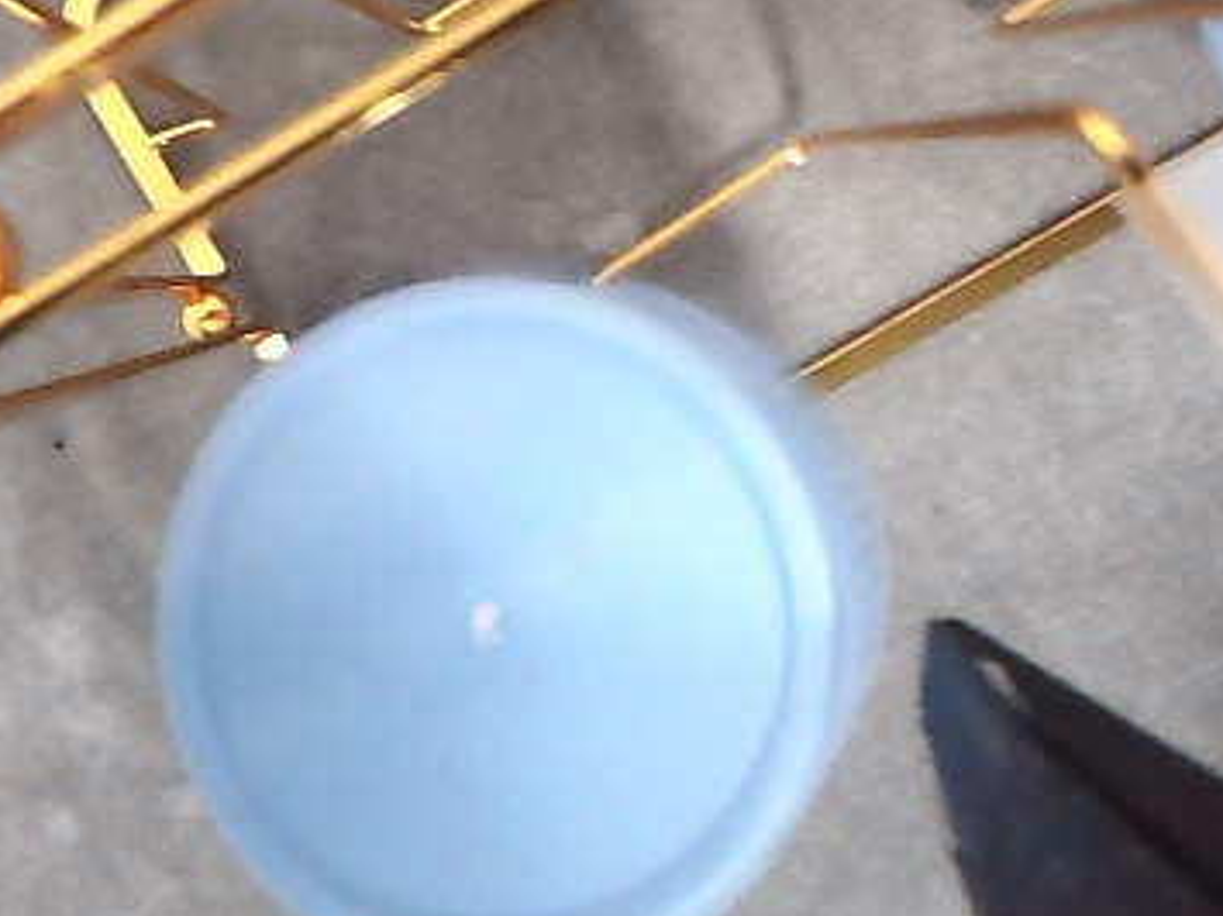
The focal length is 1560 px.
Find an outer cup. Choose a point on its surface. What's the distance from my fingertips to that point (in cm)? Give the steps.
Where the fingertips would meet: at (448, 676), depth: about 12.3 cm
Outer cup: at (521, 611), depth: about 13.0 cm
Ahead = object depth - fingertip depth = 13.0 - 12.3 = 0.7 cm
Right of the fingertips: about 0.6 cm
Down from the fingertips: about -0.4 cm
Total distance = sqrt(ahead^2 + right^2 + down^2) = sqrt(0.7^2 + 0.6^2 + (-0.4)^2) = 1.0 cm
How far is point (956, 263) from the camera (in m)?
0.271
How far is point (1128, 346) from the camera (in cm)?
26.9
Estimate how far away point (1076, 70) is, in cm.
26.7
